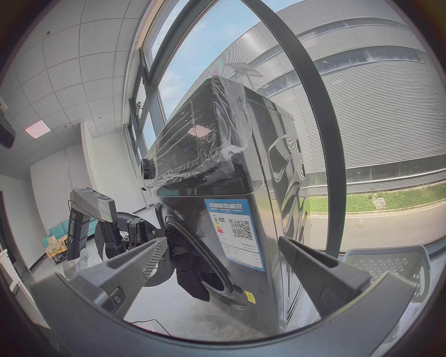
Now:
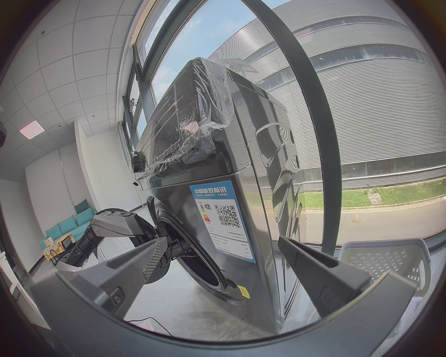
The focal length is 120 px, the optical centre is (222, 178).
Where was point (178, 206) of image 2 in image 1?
[190, 215]
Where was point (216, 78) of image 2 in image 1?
[235, 100]
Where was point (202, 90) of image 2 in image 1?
[222, 112]
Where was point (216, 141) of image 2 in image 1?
[235, 164]
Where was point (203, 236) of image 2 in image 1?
[214, 244]
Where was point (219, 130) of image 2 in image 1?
[238, 153]
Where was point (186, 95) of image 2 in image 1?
[206, 115]
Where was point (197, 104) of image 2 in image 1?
[217, 127]
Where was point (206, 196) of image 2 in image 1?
[221, 210]
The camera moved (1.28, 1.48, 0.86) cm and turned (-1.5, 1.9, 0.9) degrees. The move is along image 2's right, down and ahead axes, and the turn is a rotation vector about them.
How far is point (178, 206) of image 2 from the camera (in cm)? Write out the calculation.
Match in image 1: (190, 215)
Lens distortion: small
Corrected for the turn = (190, 215) rotated by (1.5, -1.9, -0.9) degrees = (187, 212)
Parallax in x = 187 - 178 = 9 px, too small to triangulate
Depth ≈ 20.4 cm
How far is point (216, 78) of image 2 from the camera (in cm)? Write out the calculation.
Match in image 1: (235, 100)
Lens distortion: too large to triangulate
Depth ≈ 9.5 cm
